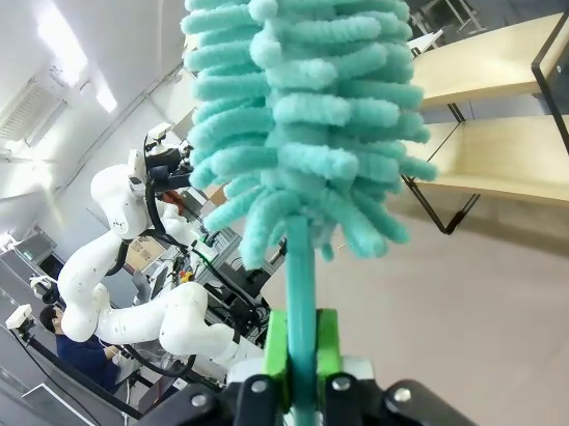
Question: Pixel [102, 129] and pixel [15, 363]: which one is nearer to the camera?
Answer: pixel [15, 363]

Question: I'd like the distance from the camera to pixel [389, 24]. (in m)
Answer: 0.09

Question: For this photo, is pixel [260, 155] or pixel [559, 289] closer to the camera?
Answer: pixel [260, 155]

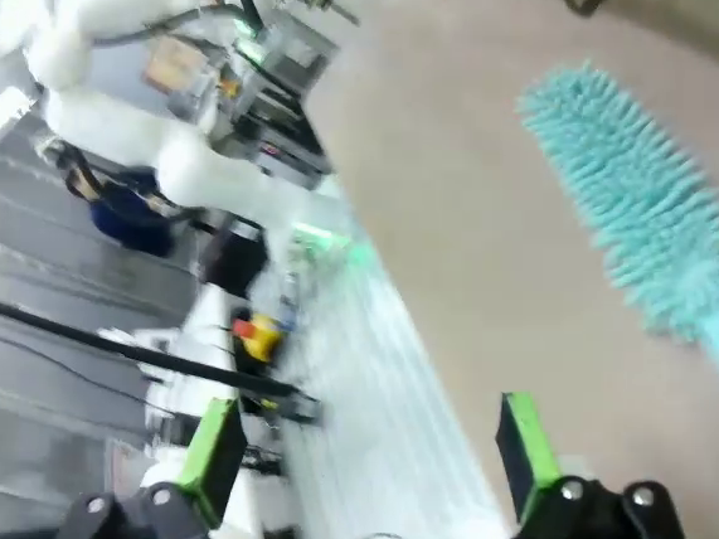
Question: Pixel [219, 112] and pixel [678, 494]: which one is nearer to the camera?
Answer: pixel [678, 494]

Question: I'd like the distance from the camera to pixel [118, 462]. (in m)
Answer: 0.89

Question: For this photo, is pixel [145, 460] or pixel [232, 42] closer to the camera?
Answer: pixel [145, 460]

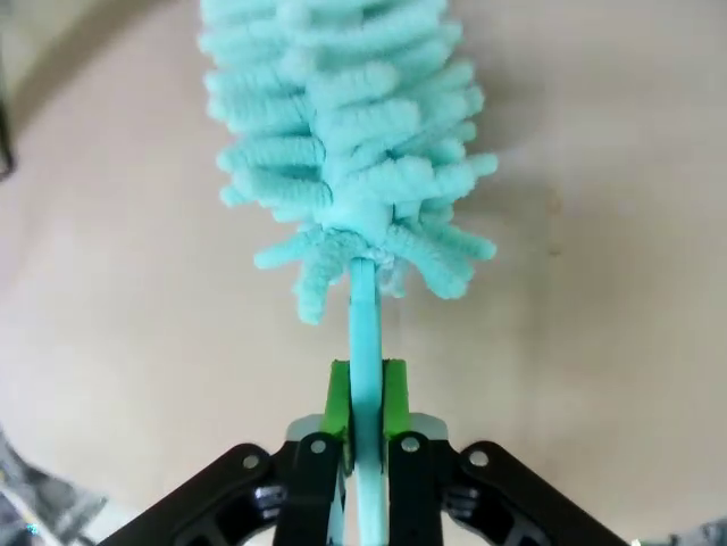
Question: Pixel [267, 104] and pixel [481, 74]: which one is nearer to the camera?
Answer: pixel [267, 104]

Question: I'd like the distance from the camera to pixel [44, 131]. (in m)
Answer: 0.24

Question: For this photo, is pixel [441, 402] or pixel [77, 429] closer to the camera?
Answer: pixel [441, 402]

